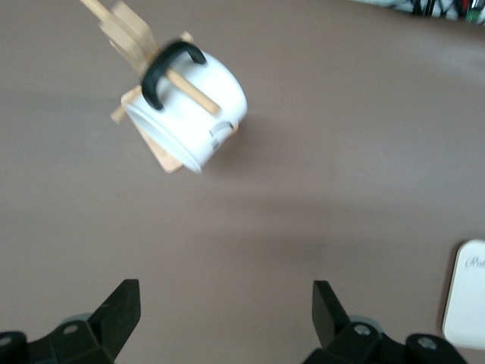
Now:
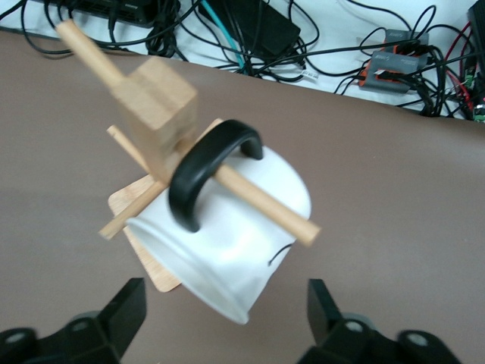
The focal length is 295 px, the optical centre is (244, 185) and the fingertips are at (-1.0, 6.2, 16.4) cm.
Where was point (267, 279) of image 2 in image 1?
[212, 144]
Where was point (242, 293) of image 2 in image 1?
[193, 151]
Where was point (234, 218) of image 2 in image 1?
[185, 103]
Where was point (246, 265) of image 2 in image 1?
[194, 133]
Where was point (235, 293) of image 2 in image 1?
[189, 150]
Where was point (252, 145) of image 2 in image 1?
[193, 55]
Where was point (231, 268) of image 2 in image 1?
[185, 134]
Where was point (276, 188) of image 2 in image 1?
[213, 85]
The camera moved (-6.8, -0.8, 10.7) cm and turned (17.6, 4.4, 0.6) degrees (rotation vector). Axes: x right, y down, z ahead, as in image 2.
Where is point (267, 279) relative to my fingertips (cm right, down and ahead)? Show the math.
Match in image 1: (212, 144)
Lens distortion: small
Without the rotation = (212, 144) rotated by (-17.6, -4.4, -0.6) degrees = (188, 236)
Shift in x = 188 - 267 = -79 px
Pixels from centre = 188 - 244 = -56 px
Depth = (focal length * move right - pixels from centre * move ahead) / shift = (295 * (-6.8) - (-56) * 10.7) / (-79) = (-2006 - (-599.2)) / (-79) = -1406.8 / (-79) = 17.8 cm
Right of the camera = (x - centre x) * depth / focal length = (267 - 244) * 17.8 / 295 = 1.4 cm
Down from the camera = (y - centre y) * depth / focal length = (279 - 185) * 17.8 / 295 = 5.7 cm
From the fingertips = (right, down, depth) - fingertips = (1.4, 5.7, 17.8) - (-1.0, 6.2, 16.4) = (2.4, -0.5, 1.4) cm
Would the fingertips close on that exact spot? maybe
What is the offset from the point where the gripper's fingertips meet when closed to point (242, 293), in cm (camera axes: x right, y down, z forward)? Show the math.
Match in image 1: (193, 151)
Lens distortion: small
Without the rotation = (193, 151) rotated by (-17.6, -4.4, -0.6) degrees = (168, 243)
Shift in x = 168 - 242 = -74 px
Pixels from centre = 168 - 244 = -76 px
Depth = (focal length * move right - pixels from centre * move ahead) / shift = (295 * (-6.8) - (-76) * 10.7) / (-74) = (-2006 - (-813.2)) / (-74) = -1192.8 / (-74) = 16.1 cm
Right of the camera = (x - centre x) * depth / focal length = (242 - 244) * 16.1 / 295 = -0.1 cm
Down from the camera = (y - centre y) * depth / focal length = (293 - 185) * 16.1 / 295 = 5.9 cm
From the fingertips = (right, down, depth) - fingertips = (-0.1, 5.9, 16.1) - (-1.0, 6.2, 16.4) = (0.9, -0.3, -0.3) cm
Would the fingertips close on that exact spot? yes
